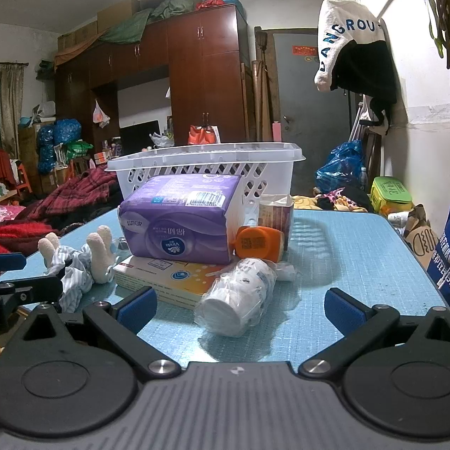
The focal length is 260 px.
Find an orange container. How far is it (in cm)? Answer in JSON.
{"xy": [257, 243], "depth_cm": 25.2}
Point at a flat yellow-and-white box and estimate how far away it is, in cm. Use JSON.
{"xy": [170, 276], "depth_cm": 25.4}
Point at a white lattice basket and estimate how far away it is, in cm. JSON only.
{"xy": [209, 160], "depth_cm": 31.6}
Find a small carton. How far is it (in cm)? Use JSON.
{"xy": [276, 212], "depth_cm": 31.7}
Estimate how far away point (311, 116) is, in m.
2.57
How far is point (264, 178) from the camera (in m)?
0.33
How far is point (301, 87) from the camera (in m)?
2.47
